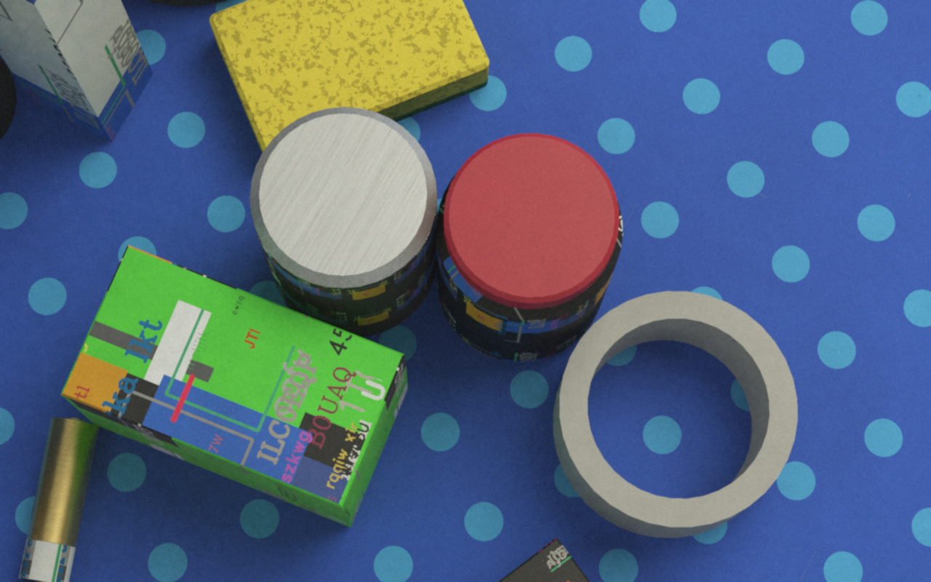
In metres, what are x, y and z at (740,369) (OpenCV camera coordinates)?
(0.119, 0.034, 0.865)

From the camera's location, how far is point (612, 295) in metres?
0.887

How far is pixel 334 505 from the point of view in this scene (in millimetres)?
789

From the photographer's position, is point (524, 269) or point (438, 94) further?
point (438, 94)

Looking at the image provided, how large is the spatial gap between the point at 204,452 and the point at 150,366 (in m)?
0.041

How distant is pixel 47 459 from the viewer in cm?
85.0

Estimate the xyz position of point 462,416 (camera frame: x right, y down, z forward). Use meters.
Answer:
(-0.001, 0.055, 0.875)

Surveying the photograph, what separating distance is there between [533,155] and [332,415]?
13.1 cm

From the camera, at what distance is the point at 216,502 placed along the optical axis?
0.865m

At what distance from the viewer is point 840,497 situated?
86.9 cm

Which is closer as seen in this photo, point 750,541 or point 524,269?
point 524,269

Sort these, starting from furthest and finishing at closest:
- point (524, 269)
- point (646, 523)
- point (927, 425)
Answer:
1. point (927, 425)
2. point (646, 523)
3. point (524, 269)

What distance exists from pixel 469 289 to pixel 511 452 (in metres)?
0.115

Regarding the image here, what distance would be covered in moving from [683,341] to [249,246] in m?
0.198

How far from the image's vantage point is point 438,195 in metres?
0.896

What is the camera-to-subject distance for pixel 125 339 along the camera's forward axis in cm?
79.7

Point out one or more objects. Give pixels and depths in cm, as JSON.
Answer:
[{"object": "can", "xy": [348, 219], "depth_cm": 78.0}, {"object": "jar", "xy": [526, 246], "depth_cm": 77.0}]

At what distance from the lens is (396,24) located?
88.2 centimetres
